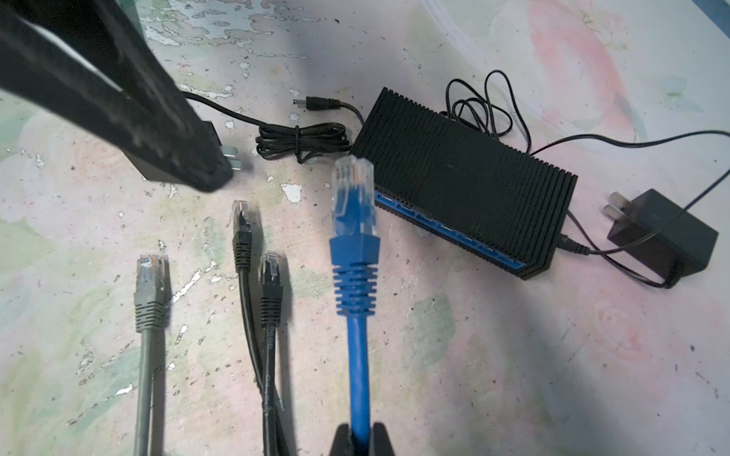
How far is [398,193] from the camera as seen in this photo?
0.663ft

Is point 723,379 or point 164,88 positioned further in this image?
point 723,379

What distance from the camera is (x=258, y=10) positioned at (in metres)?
0.300

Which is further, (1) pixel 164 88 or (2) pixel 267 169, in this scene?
(2) pixel 267 169

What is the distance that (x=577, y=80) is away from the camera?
30.8cm

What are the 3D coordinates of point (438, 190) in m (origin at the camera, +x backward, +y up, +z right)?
(-0.205, 0.021, 0.047)

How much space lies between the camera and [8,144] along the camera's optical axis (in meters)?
0.217

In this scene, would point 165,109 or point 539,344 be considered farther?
point 539,344

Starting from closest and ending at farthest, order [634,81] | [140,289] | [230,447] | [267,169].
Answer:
[230,447] < [140,289] < [267,169] < [634,81]

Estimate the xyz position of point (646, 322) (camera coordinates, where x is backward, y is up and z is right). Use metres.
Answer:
(-0.213, -0.061, 0.190)

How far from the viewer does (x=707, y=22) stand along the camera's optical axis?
0.370 meters

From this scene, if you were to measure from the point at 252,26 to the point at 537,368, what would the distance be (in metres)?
0.335

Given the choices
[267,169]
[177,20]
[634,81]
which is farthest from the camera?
[634,81]

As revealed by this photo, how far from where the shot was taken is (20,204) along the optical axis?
0.200 meters

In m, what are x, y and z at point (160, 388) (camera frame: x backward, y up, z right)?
(-0.164, -0.083, -0.113)

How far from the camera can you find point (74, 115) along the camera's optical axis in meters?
0.061

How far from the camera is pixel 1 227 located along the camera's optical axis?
0.192m

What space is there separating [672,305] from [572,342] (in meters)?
0.085

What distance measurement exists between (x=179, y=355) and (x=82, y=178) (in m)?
0.137

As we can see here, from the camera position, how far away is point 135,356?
170 millimetres

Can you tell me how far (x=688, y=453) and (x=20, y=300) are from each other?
404mm

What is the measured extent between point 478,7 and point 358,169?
1.072ft

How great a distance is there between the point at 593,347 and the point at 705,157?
21.1 centimetres
